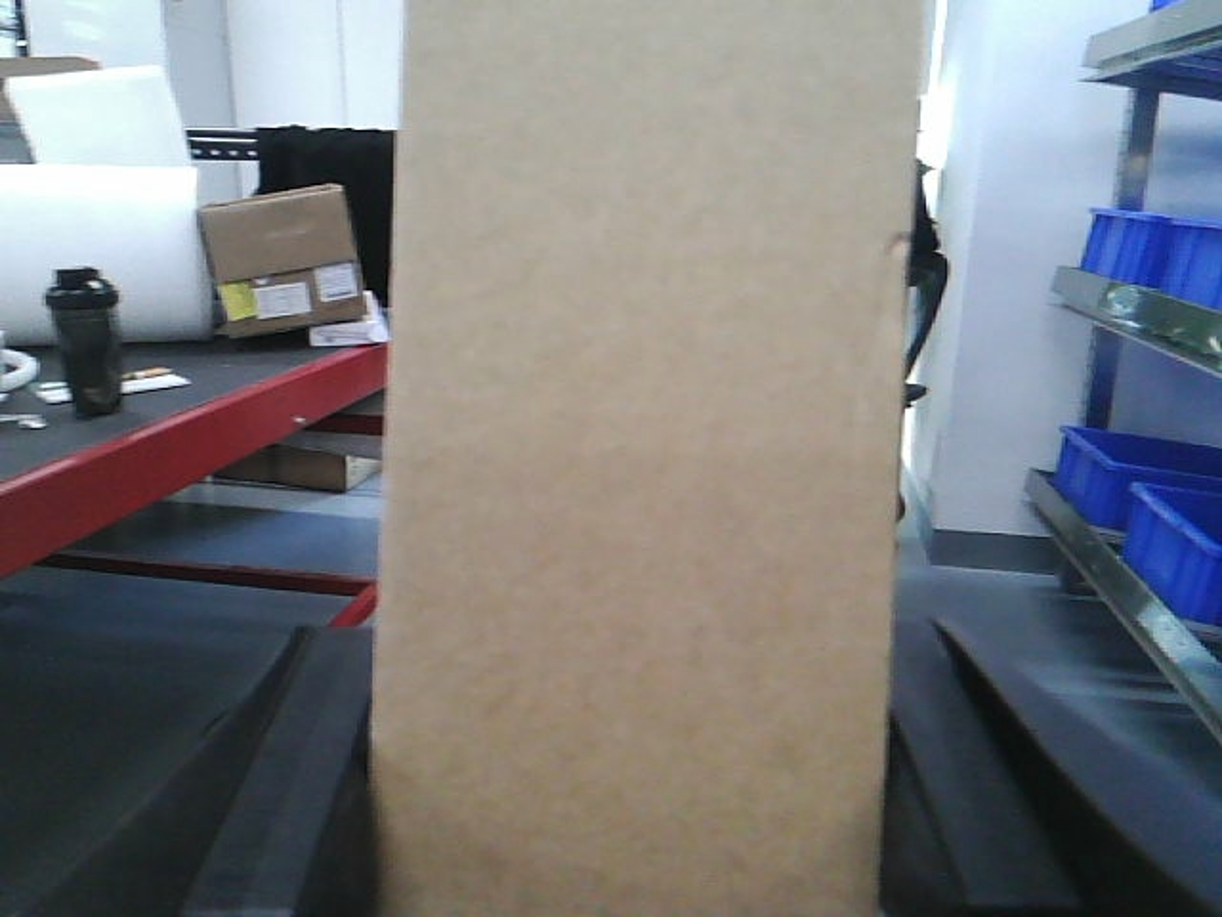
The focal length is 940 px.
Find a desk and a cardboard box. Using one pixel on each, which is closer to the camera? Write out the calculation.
Desk: at (193, 453), depth ≈ 139.7 cm
Cardboard box: at (640, 459), depth ≈ 8.0 cm
Depths: 8.0 < 139.7
Closer: cardboard box
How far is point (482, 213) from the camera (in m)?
0.080
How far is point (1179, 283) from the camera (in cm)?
174.4
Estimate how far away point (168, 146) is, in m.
1.924
